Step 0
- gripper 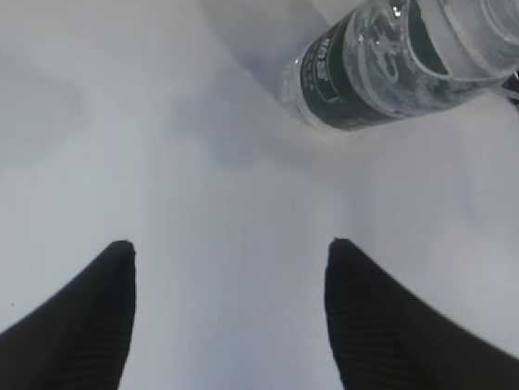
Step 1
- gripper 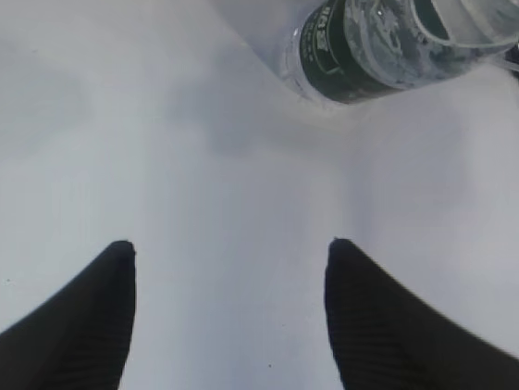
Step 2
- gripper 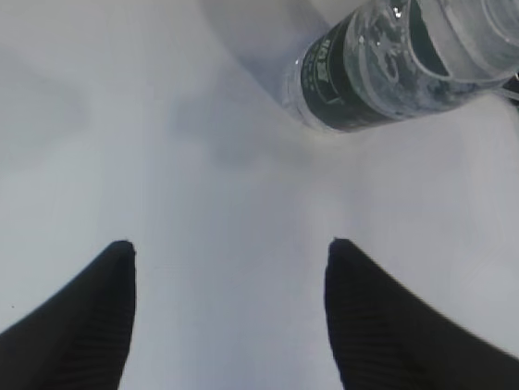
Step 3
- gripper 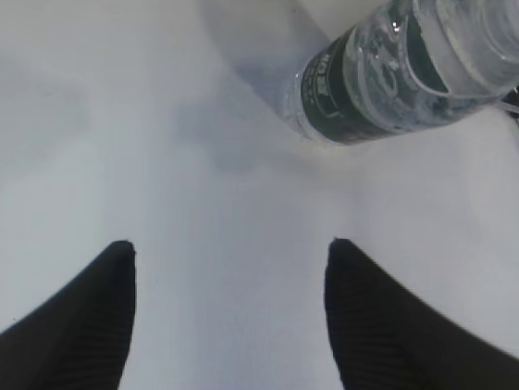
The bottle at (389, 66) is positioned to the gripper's right.
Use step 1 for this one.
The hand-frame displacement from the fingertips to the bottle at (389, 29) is 6.1 cm right, 5.4 cm up and 8.1 cm forward.
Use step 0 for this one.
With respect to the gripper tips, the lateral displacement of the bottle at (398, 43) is 6.4 cm right.
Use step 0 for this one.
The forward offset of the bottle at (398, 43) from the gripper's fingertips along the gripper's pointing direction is 7.8 cm.
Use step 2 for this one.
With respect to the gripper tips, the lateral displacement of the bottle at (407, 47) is 6.6 cm right.
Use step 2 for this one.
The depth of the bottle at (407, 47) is 17.2 cm.
